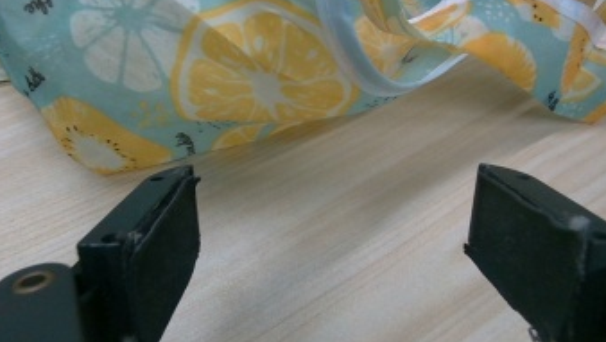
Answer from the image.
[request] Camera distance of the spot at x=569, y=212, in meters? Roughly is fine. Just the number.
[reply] 0.07
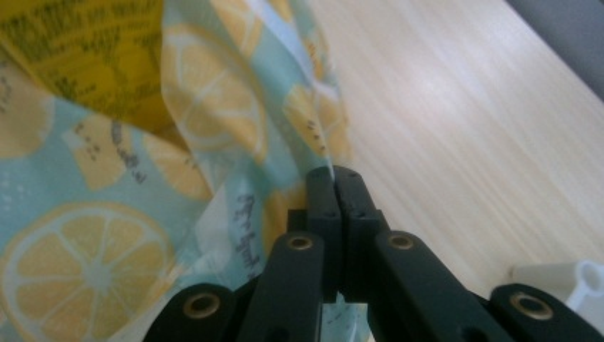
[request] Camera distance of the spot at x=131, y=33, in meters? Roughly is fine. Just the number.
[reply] 0.09
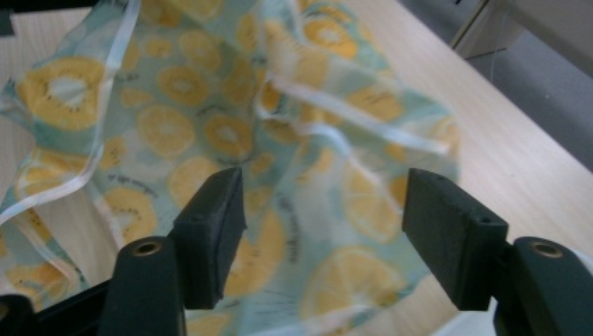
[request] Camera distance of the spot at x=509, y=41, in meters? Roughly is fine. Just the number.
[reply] 1.83
